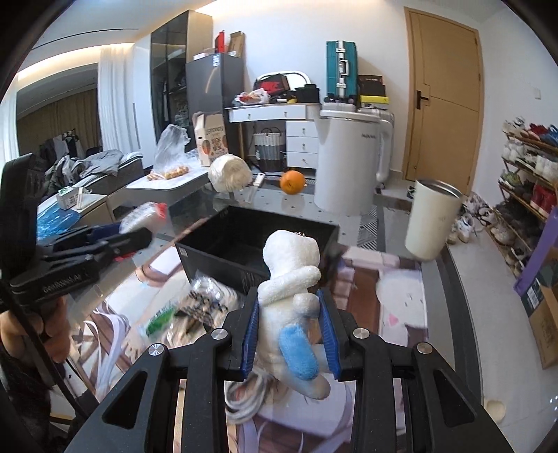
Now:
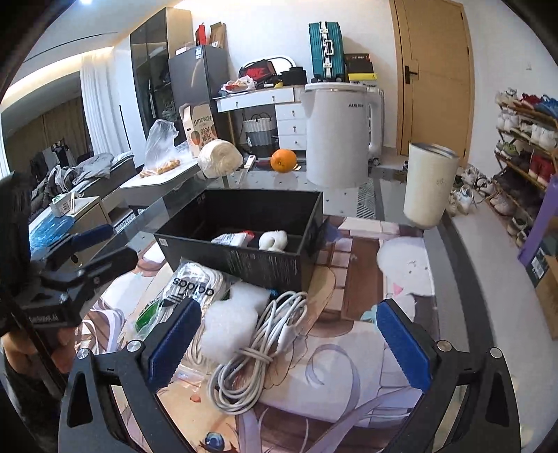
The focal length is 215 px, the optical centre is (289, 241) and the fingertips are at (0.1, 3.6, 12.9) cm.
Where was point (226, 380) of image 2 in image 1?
[228, 393]
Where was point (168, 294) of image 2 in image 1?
[183, 305]
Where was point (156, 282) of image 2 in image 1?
[164, 292]
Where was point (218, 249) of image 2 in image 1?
[234, 268]
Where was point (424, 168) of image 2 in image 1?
[429, 205]
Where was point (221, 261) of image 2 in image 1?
[236, 280]
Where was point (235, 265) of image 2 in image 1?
[249, 286]
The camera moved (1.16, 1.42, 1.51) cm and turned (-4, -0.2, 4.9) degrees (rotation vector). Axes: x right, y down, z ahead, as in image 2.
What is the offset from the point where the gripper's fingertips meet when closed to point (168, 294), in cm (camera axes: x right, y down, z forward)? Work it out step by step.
Same point in image 1: (183, 305)
Lens distortion: too large to triangulate
Depth ≈ 17.2 cm
Right of the camera ≈ -11.2 cm
Down from the camera ≈ 5.0 cm
Offset = (right, down, depth) − fingertips = (-11.2, 5.0, 17.2) − (0.1, 3.6, 12.9) = (-11.3, 1.4, 4.3) cm
Would closing now pinch that exact spot? no
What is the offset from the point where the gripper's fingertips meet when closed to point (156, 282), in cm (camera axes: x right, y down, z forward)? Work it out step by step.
Same point in image 1: (164, 292)
Lens distortion: too large to triangulate
Depth ≈ 25.5 cm
Right of the camera ≈ -18.6 cm
Down from the camera ≈ 5.7 cm
Offset = (right, down, depth) − fingertips = (-18.6, 5.7, 25.5) − (0.1, 3.6, 12.9) = (-18.7, 2.1, 12.6) cm
Would closing now pinch that exact spot? no
